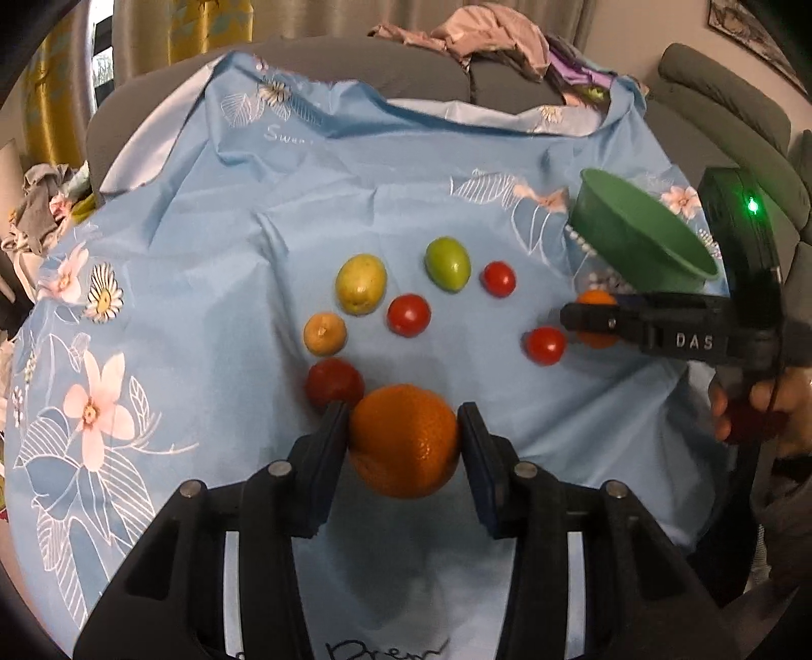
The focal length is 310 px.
the depth move for the orange seen at column 404, row 445 to reach the green fruit seen at column 446, row 260, relative to the camera, is farther
Relative to the green fruit seen at column 446, row 260, the blue flowered cloth seen at column 162, row 360 is on the left in the image.
The red tomato seen at column 410, row 312 is the target; the vertical direction the orange seen at column 404, row 445 needs to travel in the image is up.
Horizontally in the image, the blue flowered cloth seen at column 162, row 360 is, relative to the orange seen at column 404, row 445, to the left.
To reach the red tomato seen at column 410, row 312, the blue flowered cloth seen at column 162, row 360 would have to move horizontally in the image, toward the right.
the depth move for the red tomato seen at column 410, row 312 to reach the orange seen at column 404, row 445, relative to the camera, is closer
toward the blue flowered cloth seen at column 162, row 360, the camera-relative depth direction for the orange seen at column 404, row 445: farther
